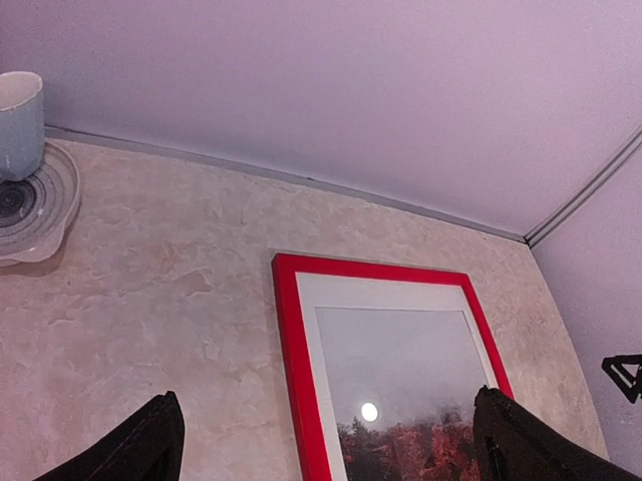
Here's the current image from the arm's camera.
What's the distance to the round white disc at pixel (40,210) from the camera position, in cm? Tell me briefly.
Answer:
30.5 cm, roughly.
Range to the surface at (336,353), in cm? Tell me briefly.
Answer:
Roughly 38.0 cm.
I'm wondering how far the round white disc at pixel (40,210) is from the surface at (385,316). Give it in cm. Answer in a sentence.
Answer:
That's roughly 43.4 cm.
Please report the distance between the lens and the surface at (385,316). Give it in cm. Answer in a sentence.
Answer:
I'd estimate 44.1 cm.
how far between the surface at (206,130) and the surface at (336,353)
Give it in cm. Tell me briefly.
Answer:
Looks like 34.8 cm.
